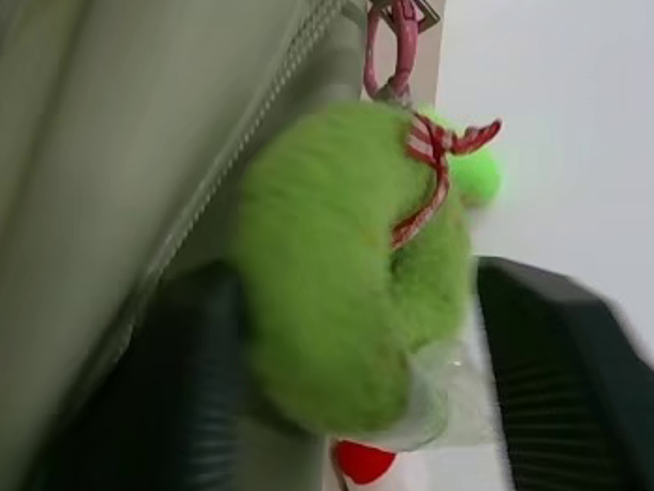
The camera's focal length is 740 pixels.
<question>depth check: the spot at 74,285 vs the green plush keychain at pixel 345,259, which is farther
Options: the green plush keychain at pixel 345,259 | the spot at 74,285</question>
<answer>the green plush keychain at pixel 345,259</answer>
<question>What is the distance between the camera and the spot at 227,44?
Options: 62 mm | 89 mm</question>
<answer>89 mm</answer>
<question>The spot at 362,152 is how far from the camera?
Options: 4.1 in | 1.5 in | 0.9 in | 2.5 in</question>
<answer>4.1 in</answer>
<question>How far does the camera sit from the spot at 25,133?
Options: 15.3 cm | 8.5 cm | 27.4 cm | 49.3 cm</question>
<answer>8.5 cm</answer>
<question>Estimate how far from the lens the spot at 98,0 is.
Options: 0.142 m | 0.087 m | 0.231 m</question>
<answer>0.087 m</answer>
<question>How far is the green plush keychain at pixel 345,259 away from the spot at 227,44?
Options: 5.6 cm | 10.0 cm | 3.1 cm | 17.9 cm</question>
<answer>3.1 cm</answer>
